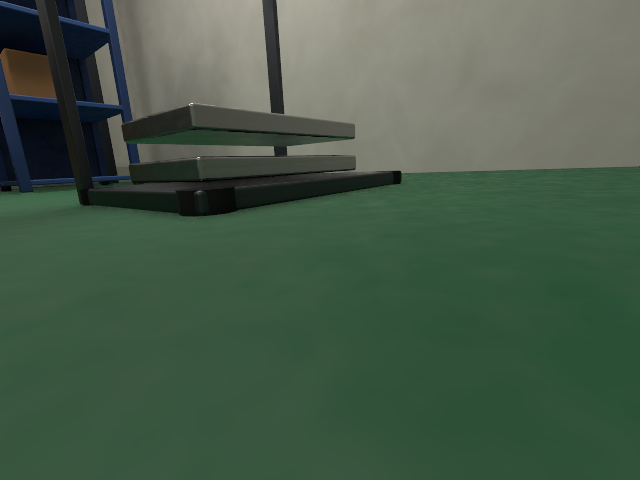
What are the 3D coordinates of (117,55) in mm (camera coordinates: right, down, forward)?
(-1735, -1580, 2739)

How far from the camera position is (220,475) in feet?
0.29

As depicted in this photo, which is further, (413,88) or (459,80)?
(413,88)

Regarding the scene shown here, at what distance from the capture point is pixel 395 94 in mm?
2335

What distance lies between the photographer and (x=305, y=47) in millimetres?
2729

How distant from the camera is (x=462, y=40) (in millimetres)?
2005

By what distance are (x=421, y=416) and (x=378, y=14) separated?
2.78 metres

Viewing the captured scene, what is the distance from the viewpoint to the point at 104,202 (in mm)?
906

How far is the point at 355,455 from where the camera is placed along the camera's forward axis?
3.69 inches

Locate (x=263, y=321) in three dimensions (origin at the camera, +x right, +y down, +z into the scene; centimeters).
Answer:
(-3.2, 4.6, 17.9)

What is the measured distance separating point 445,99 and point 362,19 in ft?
2.96

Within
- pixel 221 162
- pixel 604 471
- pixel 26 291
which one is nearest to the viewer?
pixel 604 471

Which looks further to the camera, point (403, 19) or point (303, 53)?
point (303, 53)

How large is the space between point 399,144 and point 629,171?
135.9 cm

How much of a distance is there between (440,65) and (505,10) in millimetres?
419

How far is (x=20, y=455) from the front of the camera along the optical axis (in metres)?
0.10

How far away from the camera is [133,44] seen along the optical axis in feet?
14.63

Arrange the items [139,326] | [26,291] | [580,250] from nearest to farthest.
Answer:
[139,326] < [26,291] < [580,250]

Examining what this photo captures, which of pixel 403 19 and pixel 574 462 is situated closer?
pixel 574 462

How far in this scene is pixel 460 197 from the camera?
707 millimetres

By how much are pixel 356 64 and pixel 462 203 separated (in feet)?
7.43

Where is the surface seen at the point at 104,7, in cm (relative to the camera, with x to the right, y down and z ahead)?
(-178.0, -192.0, 264.1)

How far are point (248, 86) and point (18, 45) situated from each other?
1.98 meters
